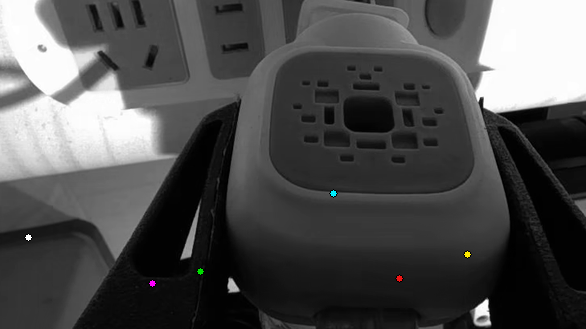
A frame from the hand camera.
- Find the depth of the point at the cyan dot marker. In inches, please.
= 3.1
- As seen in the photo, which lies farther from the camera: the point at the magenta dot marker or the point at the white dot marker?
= point at the white dot marker
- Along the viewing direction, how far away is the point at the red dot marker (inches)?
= 3.1
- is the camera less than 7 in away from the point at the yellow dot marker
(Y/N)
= Y
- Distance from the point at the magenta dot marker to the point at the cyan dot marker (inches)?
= 1.1
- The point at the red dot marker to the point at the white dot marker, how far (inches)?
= 57.2
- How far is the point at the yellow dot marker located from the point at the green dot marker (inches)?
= 1.5
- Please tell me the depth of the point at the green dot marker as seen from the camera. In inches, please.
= 3.0
